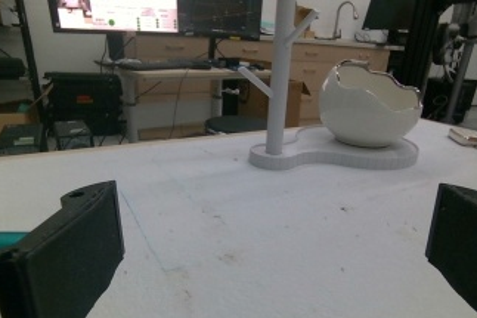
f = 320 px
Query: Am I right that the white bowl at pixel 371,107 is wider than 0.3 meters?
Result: no
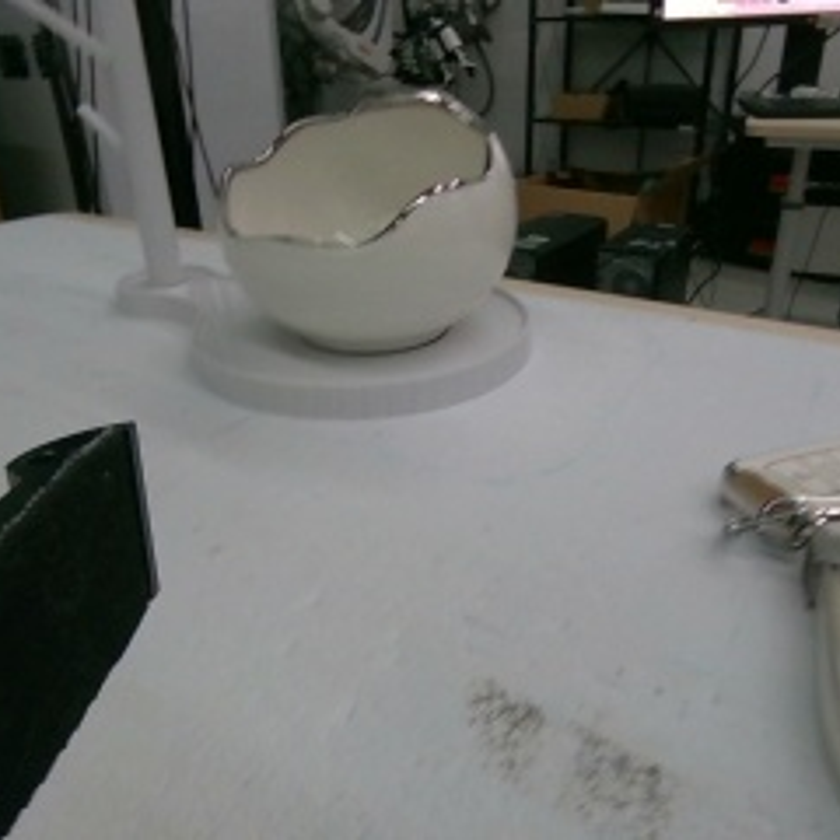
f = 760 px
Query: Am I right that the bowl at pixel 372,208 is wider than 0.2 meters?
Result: no
